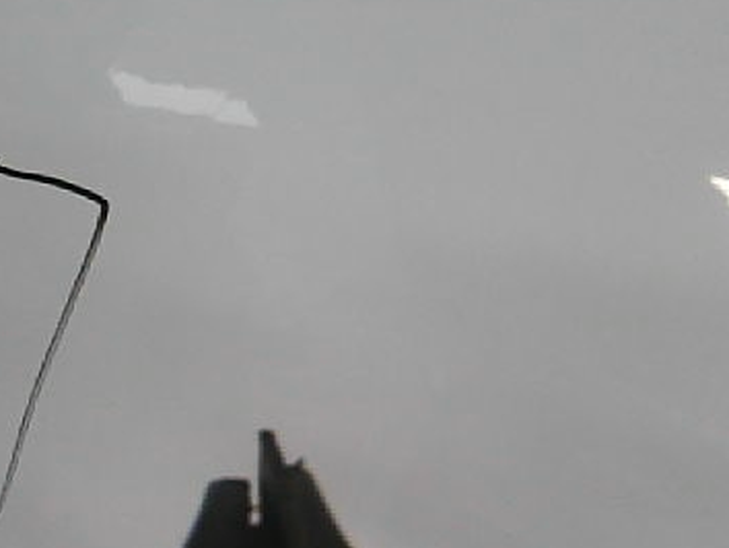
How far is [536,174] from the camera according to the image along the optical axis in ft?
1.211

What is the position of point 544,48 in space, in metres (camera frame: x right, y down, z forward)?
(0.063, -0.080, 0.373)

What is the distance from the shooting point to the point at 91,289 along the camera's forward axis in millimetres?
440

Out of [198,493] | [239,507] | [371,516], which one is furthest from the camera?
[198,493]

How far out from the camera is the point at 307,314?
0.399m

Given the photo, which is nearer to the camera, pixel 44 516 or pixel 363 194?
pixel 363 194

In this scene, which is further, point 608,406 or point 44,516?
point 44,516

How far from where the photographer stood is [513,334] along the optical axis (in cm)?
36.6

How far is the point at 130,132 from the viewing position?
1.432 feet

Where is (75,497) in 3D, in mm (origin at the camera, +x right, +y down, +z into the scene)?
(-128, 99, 438)

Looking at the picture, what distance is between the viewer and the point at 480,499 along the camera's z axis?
0.365 metres

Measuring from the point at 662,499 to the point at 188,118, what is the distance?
0.770 feet

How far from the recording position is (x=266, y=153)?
41.2cm

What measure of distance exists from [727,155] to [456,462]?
0.450 ft

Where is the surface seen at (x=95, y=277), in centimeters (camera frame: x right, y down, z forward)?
(-11.9, 0.1, 44.0)

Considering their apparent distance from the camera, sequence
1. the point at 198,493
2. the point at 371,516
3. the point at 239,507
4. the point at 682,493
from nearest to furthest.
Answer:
1. the point at 239,507
2. the point at 682,493
3. the point at 371,516
4. the point at 198,493

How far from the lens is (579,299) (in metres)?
0.359

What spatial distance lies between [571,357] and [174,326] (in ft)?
0.537

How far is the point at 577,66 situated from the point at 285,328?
0.478 feet

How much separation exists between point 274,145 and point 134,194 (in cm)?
7.0

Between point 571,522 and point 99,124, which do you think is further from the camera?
point 99,124

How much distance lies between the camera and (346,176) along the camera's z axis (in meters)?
0.397

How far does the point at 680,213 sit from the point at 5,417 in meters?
0.300
